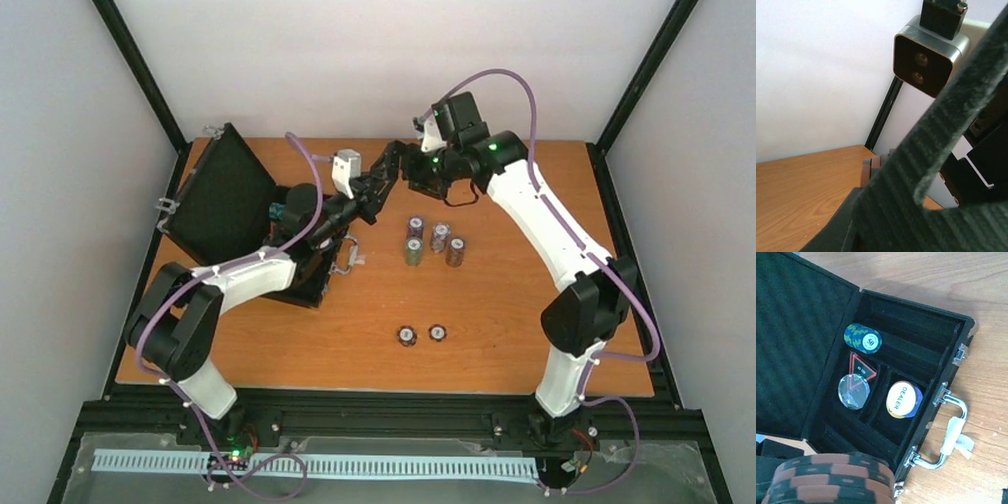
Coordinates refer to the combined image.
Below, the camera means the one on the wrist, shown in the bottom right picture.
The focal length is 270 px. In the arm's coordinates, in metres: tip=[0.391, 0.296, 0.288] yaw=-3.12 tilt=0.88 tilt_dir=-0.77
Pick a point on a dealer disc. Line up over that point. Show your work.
Dealer disc: at (904, 399)
Spot straight below the gripper: (871, 496)
Gap right in the picture ≈ -0.149 m, after correcting for the viewing angle (in raw pixels, the point is right of the landing spot)
Gap up in the picture ≈ 0.073 m
Picture right, in the arm's axes = (cos(yaw), sin(yaw)) = (cos(-3.12), sin(-3.12)) = (-1.000, -0.022)
Picture up, in the arm's axes = (-sin(yaw), cos(yaw)) = (0.022, -1.000)
Move = gap right × picture right + gap up × picture up = -0.149 × (-1.000, -0.022) + 0.073 × (0.022, -1.000) = (0.151, -0.070) m
Goal = tip + move = (0.391, 0.296) + (0.151, -0.070) = (0.542, 0.226) m
Distance to move = √(0.151² + (-0.070)²) = 0.166 m
Lined up before the move (within 0.02 m)? 0.166 ≥ 0.02, so no
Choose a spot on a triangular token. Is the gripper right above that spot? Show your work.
Triangular token: at (858, 367)
Spot straight below the gripper: (871, 496)
Gap right in the picture ≈ -0.248 m
Gap up in the picture ≈ 0.138 m
Picture right, in the arm's axes = (cos(yaw), sin(yaw)) = (cos(-3.12), sin(-3.12)) = (-1.000, -0.022)
Picture up, in the arm's axes = (-sin(yaw), cos(yaw)) = (0.022, -1.000)
Move = gap right × picture right + gap up × picture up = -0.248 × (-1.000, -0.022) + 0.138 × (0.022, -1.000) = (0.251, -0.133) m
Goal = tip + move = (0.391, 0.296) + (0.251, -0.133) = (0.642, 0.163) m
Distance to move = √(0.251² + (-0.133)²) = 0.284 m
Lined up (within 0.02 m)? 0.284 ≥ 0.02, so no
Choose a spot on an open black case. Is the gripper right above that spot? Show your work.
Open black case: at (785, 339)
Spot straight below the gripper: (871, 496)
Gap right in the picture ≈ -0.320 m
Gap up in the picture ≈ 0.178 m
Picture right, in the arm's axes = (cos(yaw), sin(yaw)) = (cos(-3.12), sin(-3.12)) = (-1.000, -0.022)
Picture up, in the arm's axes = (-sin(yaw), cos(yaw)) = (0.022, -1.000)
Move = gap right × picture right + gap up × picture up = -0.320 × (-1.000, -0.022) + 0.178 × (0.022, -1.000) = (0.324, -0.171) m
Goal = tip + move = (0.391, 0.296) + (0.324, -0.171) = (0.715, 0.125) m
Distance to move = √(0.324² + (-0.171)²) = 0.366 m
Lined up (within 0.02 m)? 0.366 ≥ 0.02, so no
